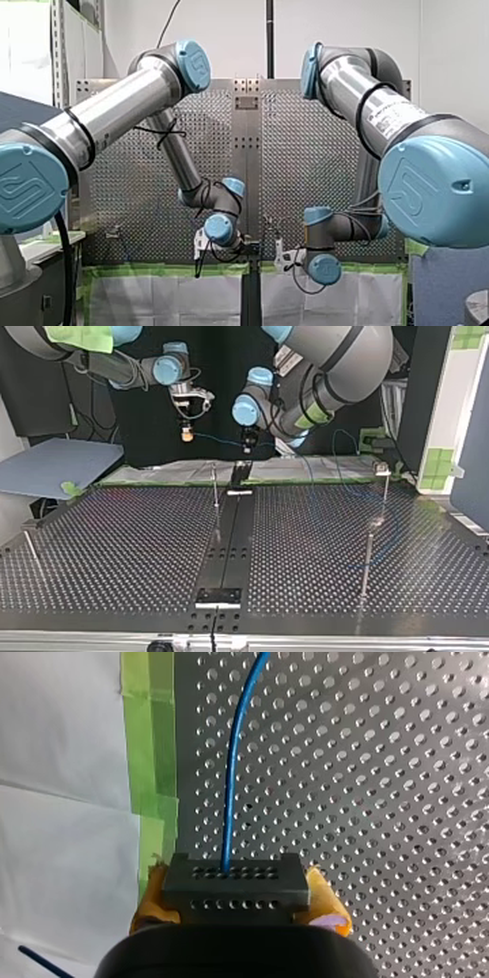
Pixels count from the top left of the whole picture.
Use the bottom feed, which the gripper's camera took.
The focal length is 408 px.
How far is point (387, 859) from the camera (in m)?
0.39
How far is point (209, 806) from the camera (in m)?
0.41
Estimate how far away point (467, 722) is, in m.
0.33
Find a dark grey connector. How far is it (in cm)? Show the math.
Pixel: (235, 878)
Edge pixels: (163, 888), (307, 888)
Size in pixels = 307 - 163 = 144 px
Real size: about 4.1 cm
Depth = focal length * real size / size in pixels = 408 * 4.1 / 144 = 11.6 cm
